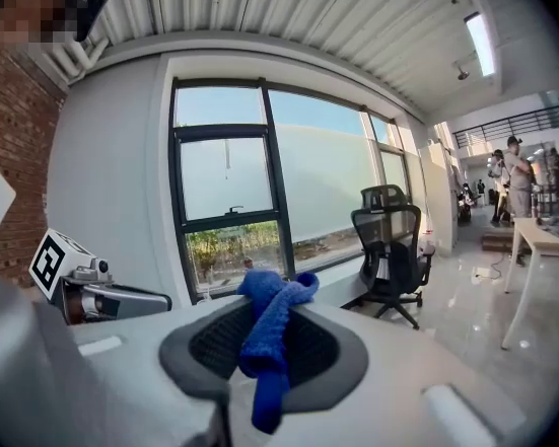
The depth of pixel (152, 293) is 5.9 inches.
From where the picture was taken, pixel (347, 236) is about 72.0 inches away.
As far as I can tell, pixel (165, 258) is 32.2 inches from the camera.
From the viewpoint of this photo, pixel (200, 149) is 46.0 inches away.
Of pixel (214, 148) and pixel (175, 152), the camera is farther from pixel (214, 148).
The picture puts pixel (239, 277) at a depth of 53.5 inches.
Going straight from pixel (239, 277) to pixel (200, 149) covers 48.3 inches.
